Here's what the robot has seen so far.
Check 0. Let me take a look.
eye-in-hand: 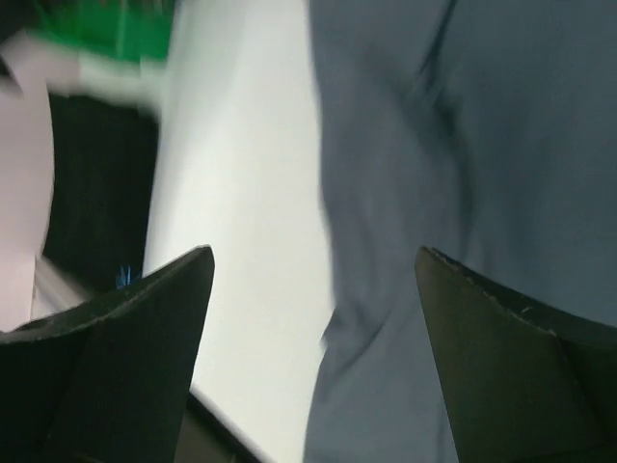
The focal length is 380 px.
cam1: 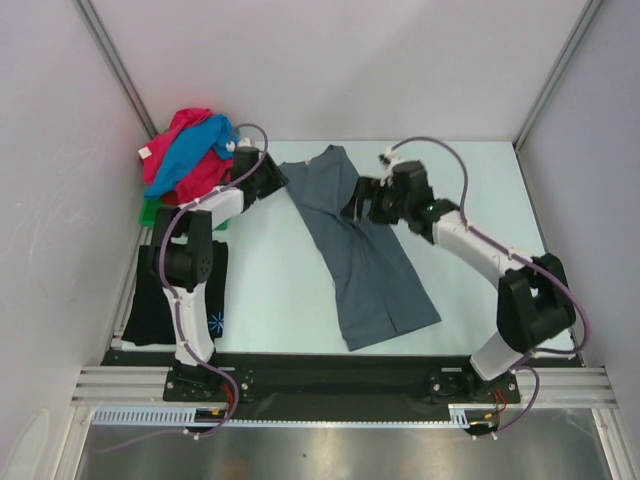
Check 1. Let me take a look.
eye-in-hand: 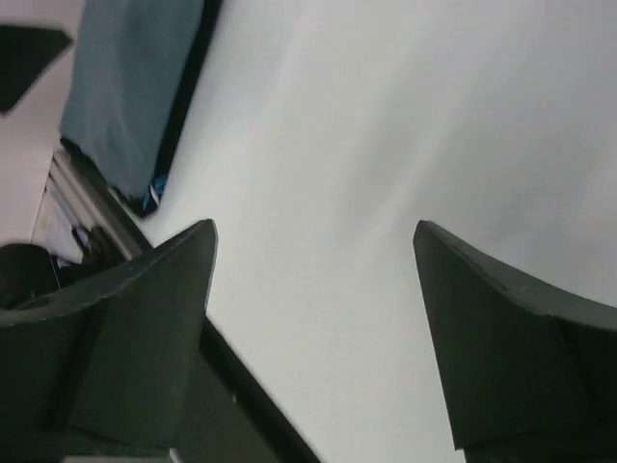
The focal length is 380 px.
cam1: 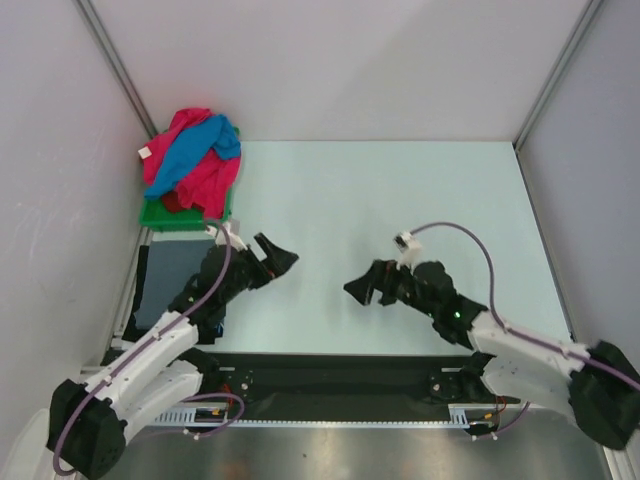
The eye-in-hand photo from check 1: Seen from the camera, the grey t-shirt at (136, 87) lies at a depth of 41.6 centimeters.
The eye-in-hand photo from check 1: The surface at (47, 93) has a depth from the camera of 55.6 centimeters.
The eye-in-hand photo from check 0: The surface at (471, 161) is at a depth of 25.3 centimeters.
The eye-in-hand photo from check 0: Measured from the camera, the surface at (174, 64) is 43.6 centimeters away.
